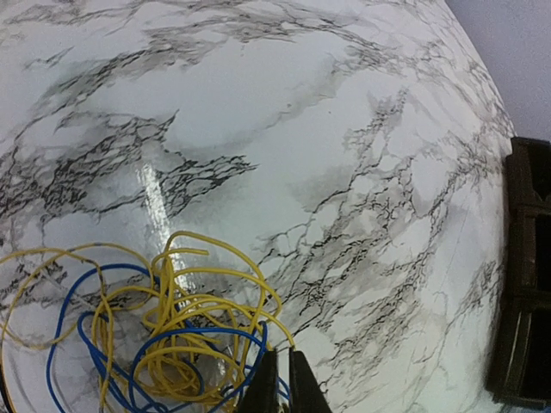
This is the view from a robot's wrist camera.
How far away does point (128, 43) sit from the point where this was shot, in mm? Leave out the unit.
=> 151
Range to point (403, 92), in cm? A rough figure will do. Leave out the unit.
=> 26
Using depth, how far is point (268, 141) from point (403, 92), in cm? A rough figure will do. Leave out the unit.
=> 17
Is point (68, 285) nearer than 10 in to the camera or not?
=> yes
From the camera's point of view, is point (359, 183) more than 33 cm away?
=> no
